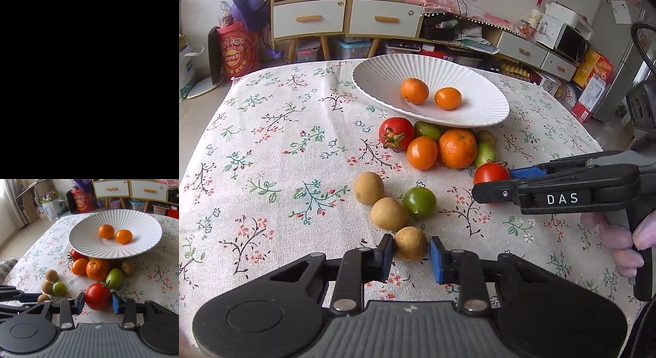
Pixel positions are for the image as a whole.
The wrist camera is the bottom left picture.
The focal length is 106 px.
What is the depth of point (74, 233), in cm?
23.6
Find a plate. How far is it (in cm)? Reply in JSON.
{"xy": [84, 236], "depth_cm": 24.3}
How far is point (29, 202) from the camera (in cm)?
142.0
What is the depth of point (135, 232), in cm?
23.1
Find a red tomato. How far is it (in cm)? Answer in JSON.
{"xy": [97, 296], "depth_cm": 12.1}
